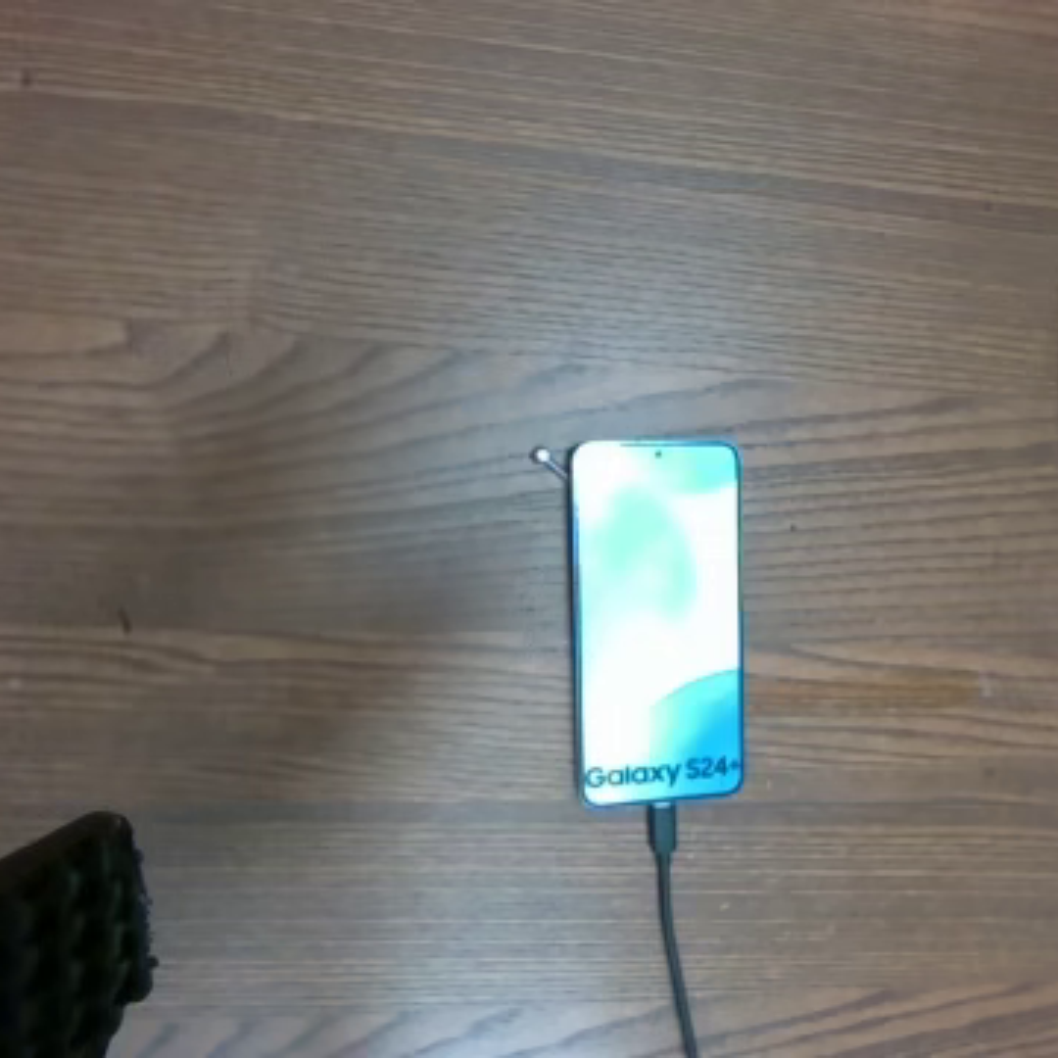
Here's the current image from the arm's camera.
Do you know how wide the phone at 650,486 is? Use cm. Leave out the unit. 7.5
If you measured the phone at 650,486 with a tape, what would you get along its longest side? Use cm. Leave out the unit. 15.6
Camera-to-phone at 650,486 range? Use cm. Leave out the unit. 41.2
